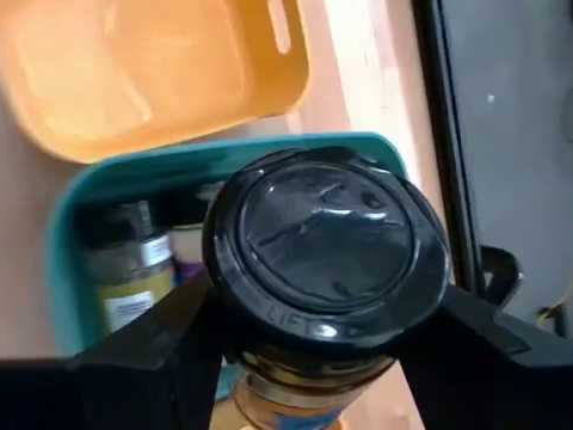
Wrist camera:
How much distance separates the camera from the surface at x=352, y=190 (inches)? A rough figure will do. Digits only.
3
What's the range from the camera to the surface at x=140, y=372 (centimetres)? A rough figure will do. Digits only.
5
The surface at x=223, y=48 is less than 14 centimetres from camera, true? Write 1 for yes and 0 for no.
0
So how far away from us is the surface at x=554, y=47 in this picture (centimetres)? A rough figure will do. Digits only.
222
